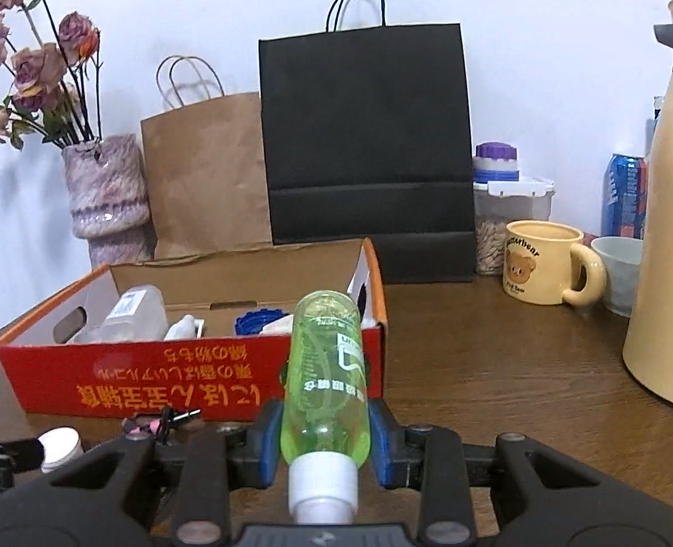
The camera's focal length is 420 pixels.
Q: The spot at pixel (342,37) and the spot at pixel (124,54): how much farther off is the second one?
A: Around 5.0 in.
Q: How far from the camera would you say the spot at pixel (432,403) is?
A: Around 11.4 in.
Q: Is the distance from the camera to the spot at pixel (400,292) greater than the distance to the spot at pixel (314,479)?
A: Yes.
